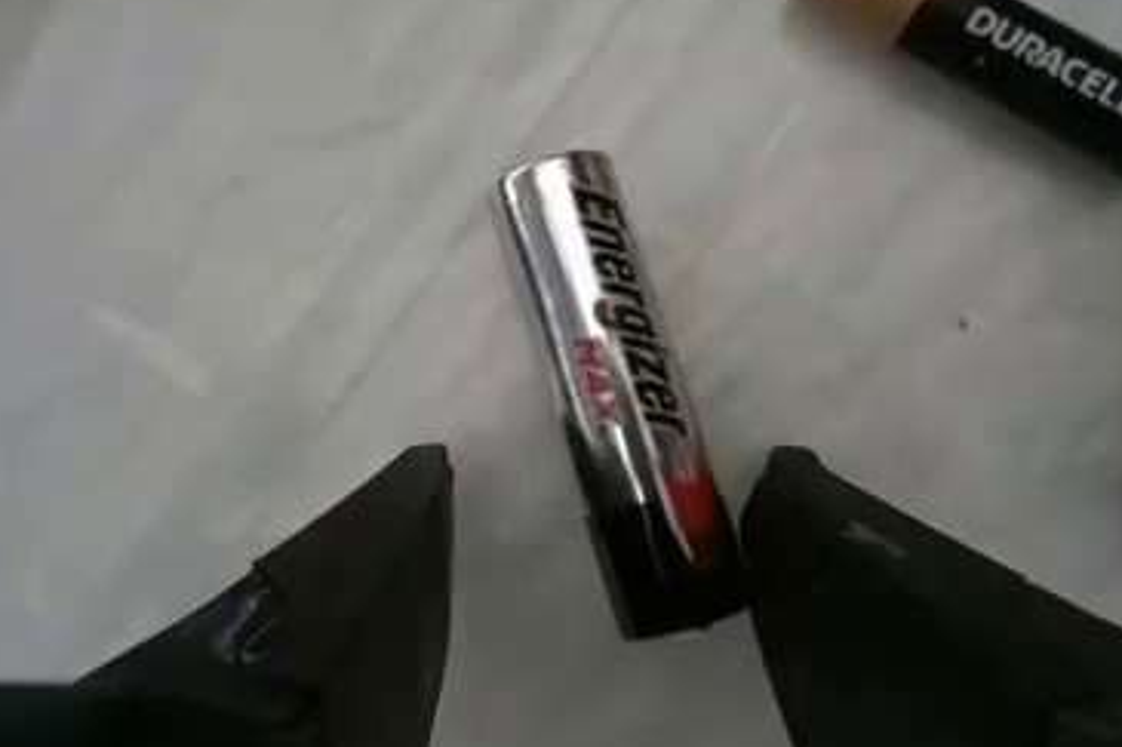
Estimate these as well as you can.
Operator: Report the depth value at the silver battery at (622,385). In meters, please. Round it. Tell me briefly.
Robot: The range from the camera to the silver battery at (622,385) is 0.11 m.
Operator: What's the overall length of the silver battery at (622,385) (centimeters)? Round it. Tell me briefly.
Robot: A ruler laid along the silver battery at (622,385) would read about 5 cm.
